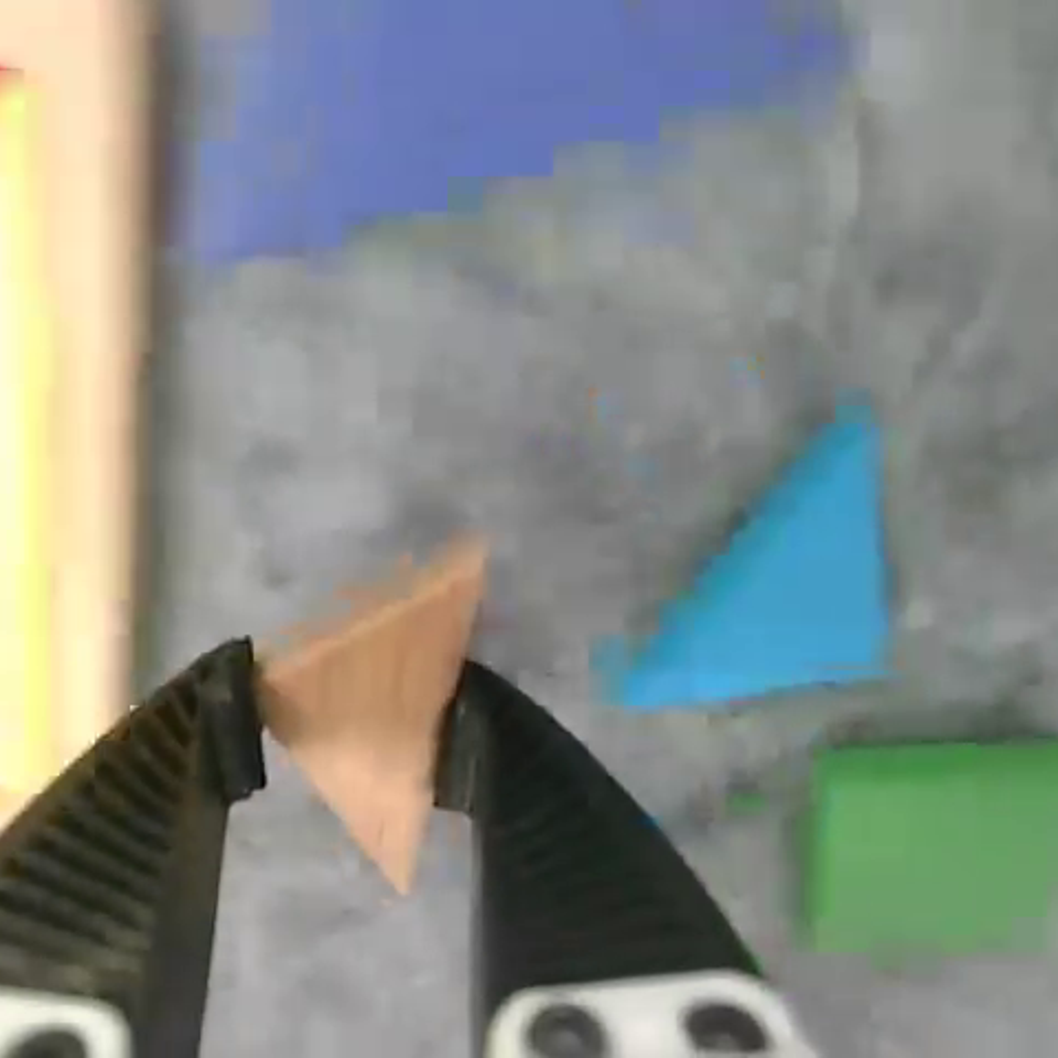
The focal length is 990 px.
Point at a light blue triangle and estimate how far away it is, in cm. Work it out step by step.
Pixel: (785, 611)
Edge pixels: (729, 542), (879, 676)
Size in pixels = sqrt((879 - 729)**2 + (676 - 542)**2) = 201 px
Physical size ~ 2.6 cm
Depth = focal length * physical size / size in pixels = 990 * 2.6 / 201 = 12.8 cm
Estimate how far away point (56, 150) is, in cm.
9.7
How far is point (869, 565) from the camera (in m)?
0.12
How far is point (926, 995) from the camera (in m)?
0.17
